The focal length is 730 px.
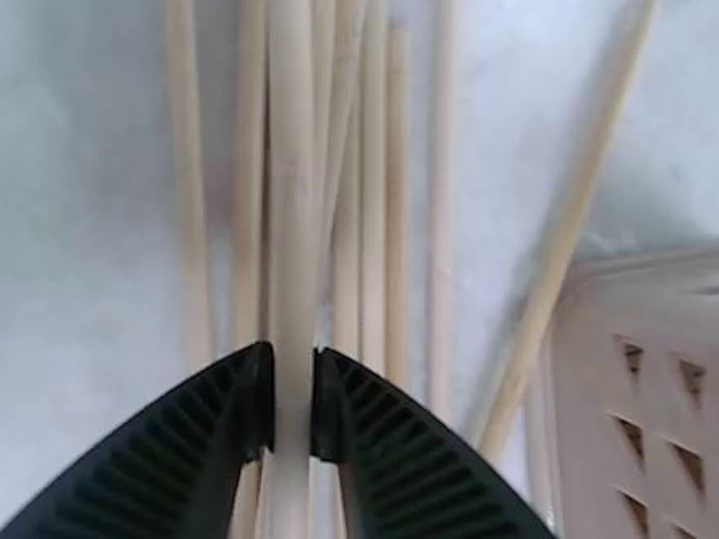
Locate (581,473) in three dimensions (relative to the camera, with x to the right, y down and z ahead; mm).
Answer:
(58, 53, 196)

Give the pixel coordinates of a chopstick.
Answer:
[292, 107]

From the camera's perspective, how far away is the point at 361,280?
18.0cm

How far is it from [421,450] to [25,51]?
4.62 inches

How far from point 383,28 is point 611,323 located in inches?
3.46

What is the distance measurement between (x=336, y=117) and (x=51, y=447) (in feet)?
0.329

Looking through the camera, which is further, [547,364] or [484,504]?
[547,364]

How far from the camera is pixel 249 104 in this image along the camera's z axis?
16.3cm

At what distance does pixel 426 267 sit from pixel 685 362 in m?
0.063

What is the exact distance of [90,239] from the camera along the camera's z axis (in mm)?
162

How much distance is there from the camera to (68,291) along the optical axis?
162mm

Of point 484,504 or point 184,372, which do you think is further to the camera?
point 184,372

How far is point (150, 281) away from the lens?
0.167m

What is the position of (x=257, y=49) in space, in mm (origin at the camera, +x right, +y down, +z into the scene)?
(-23, -49, 162)

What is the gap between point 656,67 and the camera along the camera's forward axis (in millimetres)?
194

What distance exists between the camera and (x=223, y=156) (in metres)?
0.168

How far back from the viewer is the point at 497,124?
185 mm
